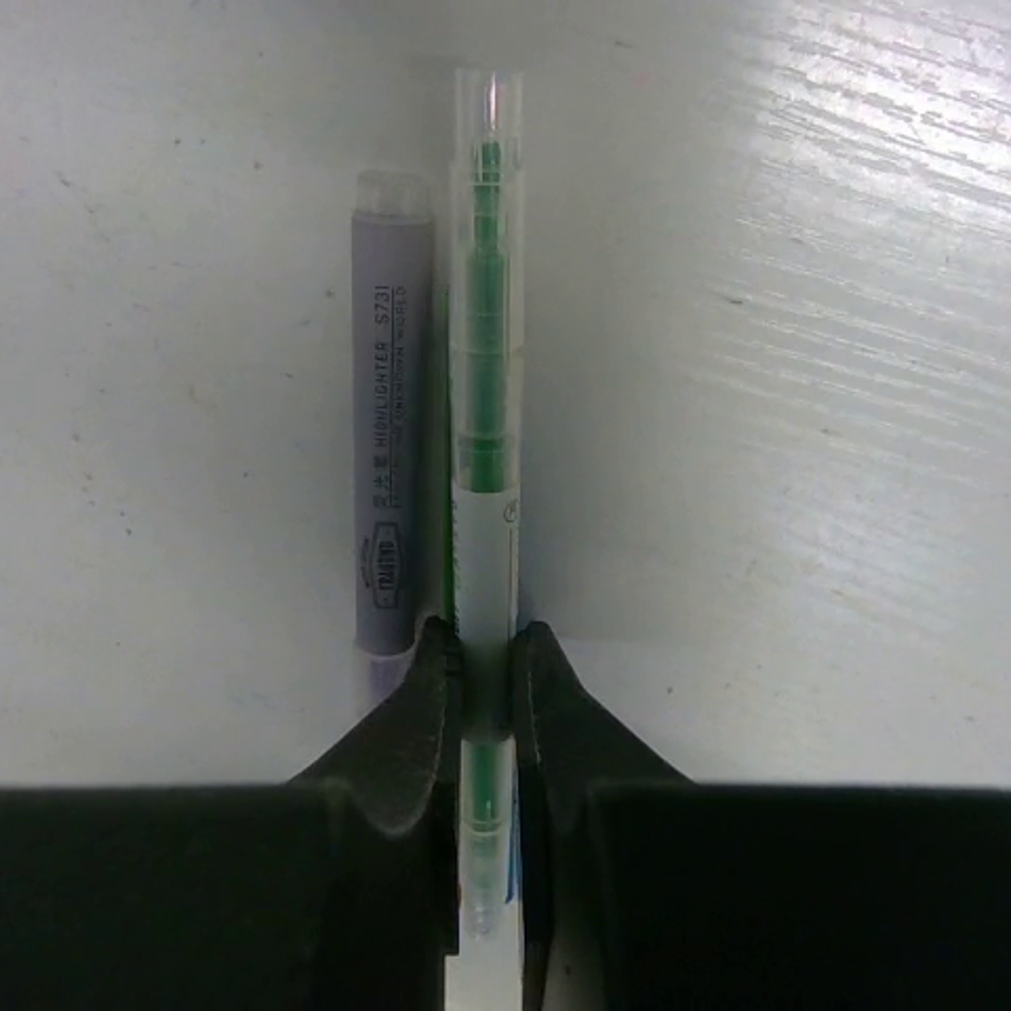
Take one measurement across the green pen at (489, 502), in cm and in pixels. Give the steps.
Physical size ≈ 1.1 cm
Edge pixels: (451, 502), (517, 502)
Size in pixels = 517 - 451 = 66 px
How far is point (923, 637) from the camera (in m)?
0.14
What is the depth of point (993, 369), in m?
0.12
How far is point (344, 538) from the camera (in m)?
0.15
